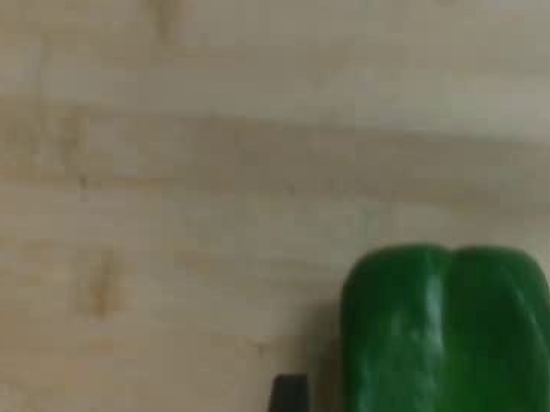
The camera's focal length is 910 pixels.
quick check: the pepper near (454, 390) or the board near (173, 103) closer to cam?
The pepper.

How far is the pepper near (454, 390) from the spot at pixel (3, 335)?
Approximately 14.4 centimetres.

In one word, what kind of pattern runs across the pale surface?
Grain

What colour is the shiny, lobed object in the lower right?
Dark green

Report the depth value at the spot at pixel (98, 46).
Roughly 30.7 centimetres.

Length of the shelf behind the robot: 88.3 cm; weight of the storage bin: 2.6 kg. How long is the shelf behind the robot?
The shelf behind the robot is 88.3 cm long.

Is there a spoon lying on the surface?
No, there isn't.

